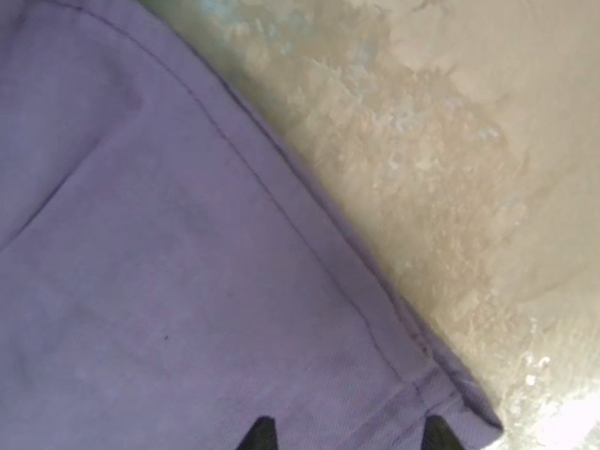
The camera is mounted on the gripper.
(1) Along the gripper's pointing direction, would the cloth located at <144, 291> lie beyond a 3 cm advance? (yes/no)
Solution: yes
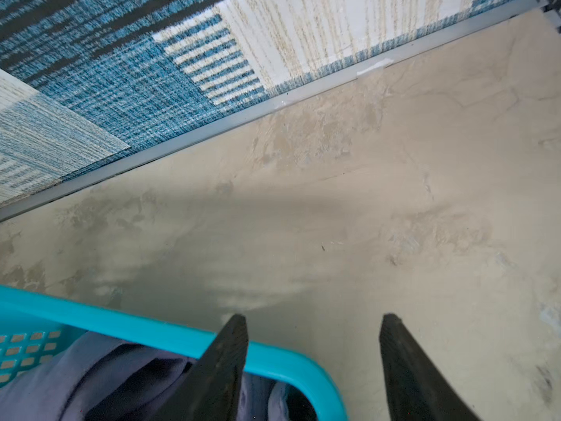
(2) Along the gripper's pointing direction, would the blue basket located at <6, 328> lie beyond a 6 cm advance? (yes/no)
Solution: yes
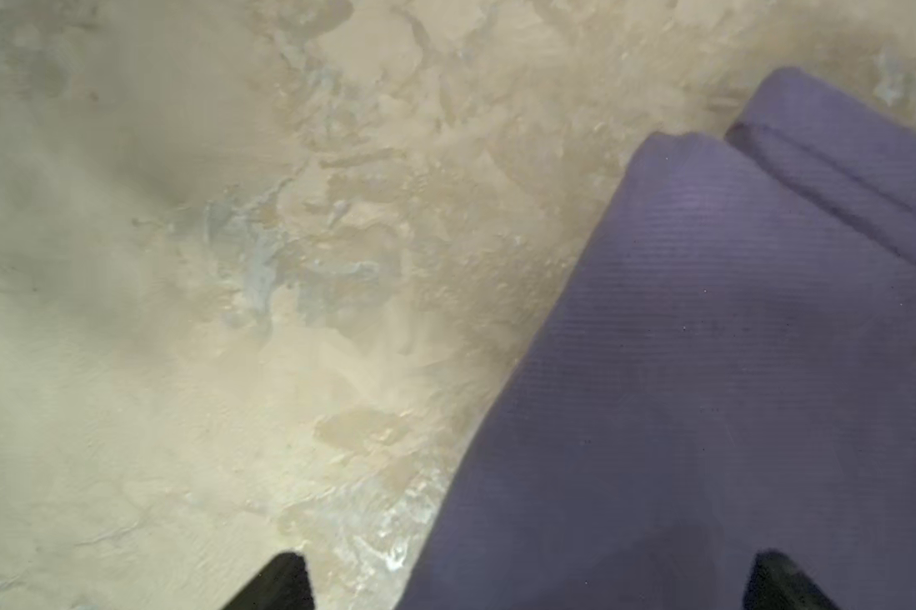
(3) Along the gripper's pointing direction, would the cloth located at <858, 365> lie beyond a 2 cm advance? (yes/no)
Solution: yes
